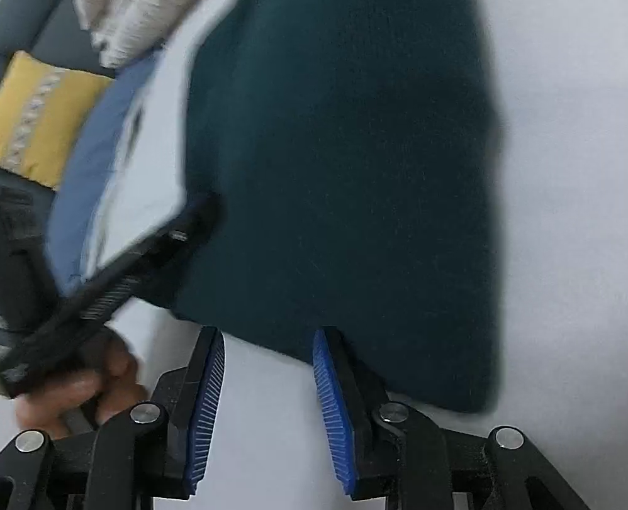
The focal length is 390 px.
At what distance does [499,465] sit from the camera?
67mm

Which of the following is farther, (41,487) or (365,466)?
(365,466)

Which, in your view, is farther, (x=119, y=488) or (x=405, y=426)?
(x=405, y=426)

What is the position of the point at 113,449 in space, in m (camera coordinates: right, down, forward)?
(-0.038, 0.039, 0.062)

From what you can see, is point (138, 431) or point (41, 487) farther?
point (138, 431)

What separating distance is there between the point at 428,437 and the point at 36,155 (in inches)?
54.78

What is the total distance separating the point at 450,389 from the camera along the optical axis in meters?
0.114

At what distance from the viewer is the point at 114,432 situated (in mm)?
68

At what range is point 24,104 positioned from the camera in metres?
0.993

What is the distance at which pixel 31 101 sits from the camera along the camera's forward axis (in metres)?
1.002

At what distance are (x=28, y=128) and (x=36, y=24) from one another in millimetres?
500

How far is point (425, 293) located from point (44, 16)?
171.0 cm

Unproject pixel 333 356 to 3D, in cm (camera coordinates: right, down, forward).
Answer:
(0.6, 3.0, 11.2)

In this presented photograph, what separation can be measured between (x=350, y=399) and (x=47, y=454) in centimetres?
7.1

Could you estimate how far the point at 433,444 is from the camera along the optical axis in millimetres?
72

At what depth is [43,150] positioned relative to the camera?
103.1 cm

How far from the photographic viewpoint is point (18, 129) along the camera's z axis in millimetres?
992

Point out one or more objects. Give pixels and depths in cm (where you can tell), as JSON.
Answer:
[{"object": "yellow cushion", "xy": [38, 126], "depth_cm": 101.7}, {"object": "garment", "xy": [340, 120]}]
